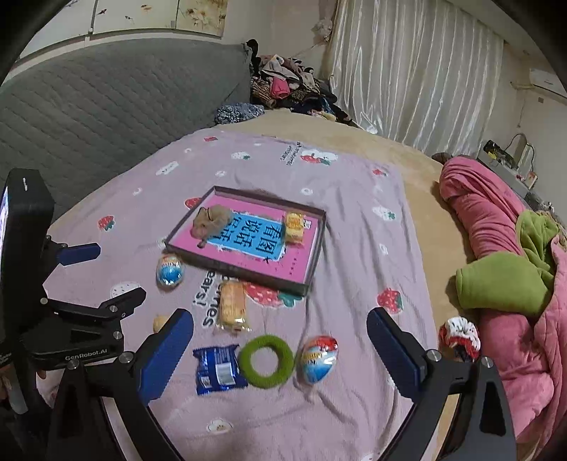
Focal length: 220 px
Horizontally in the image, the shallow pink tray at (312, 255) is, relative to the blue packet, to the right.
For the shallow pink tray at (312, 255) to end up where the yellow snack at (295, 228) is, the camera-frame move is 1.4 inches left, 2.3 inches up and 0.7 inches forward.
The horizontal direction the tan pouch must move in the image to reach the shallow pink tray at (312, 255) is right.
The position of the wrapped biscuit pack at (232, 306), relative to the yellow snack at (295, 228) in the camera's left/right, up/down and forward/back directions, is 4.1 inches left, 5.3 inches down and 5.8 inches back.
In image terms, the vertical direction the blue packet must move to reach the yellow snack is up.
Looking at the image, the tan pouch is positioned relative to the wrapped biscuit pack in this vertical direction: up.
